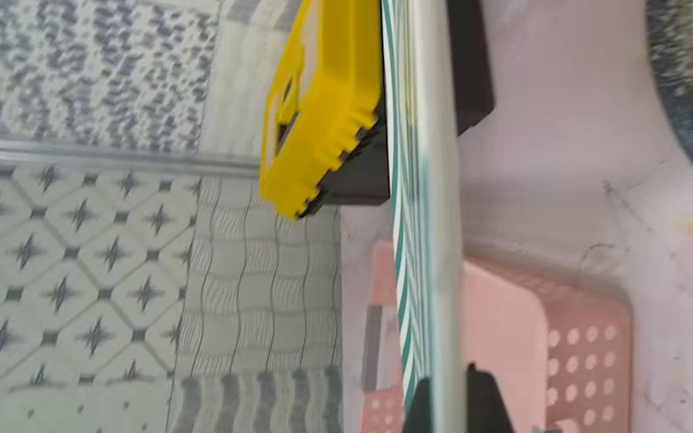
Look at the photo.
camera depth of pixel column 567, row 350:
28.7 cm
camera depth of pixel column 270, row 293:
97.4 cm
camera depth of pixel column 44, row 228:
91.4 cm
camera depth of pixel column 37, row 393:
85.2 cm
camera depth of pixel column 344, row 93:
42.6 cm
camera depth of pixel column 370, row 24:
43.2 cm
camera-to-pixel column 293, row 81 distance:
55.5 cm
